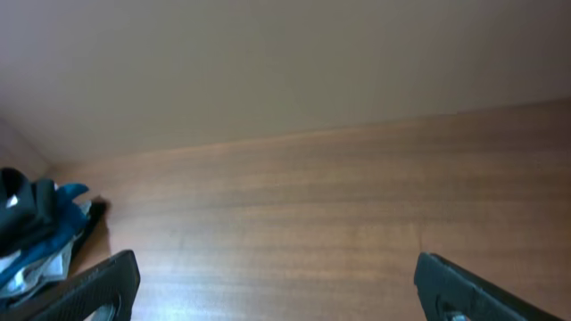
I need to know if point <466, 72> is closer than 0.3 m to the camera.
no
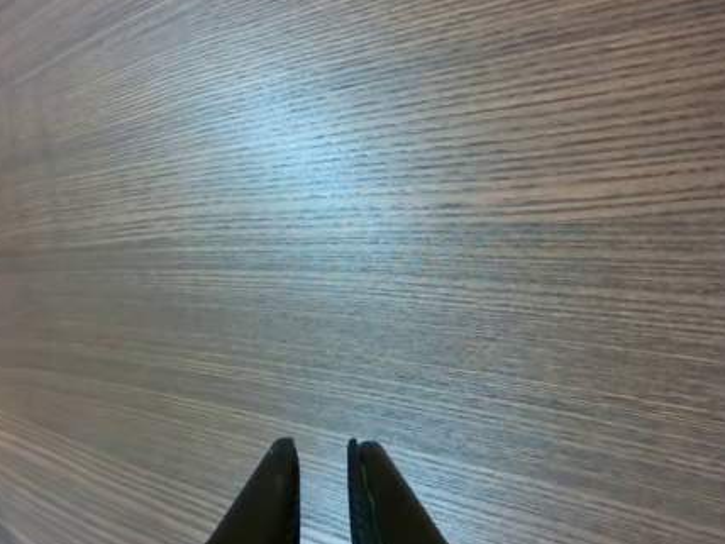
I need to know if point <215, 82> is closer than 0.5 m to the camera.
yes
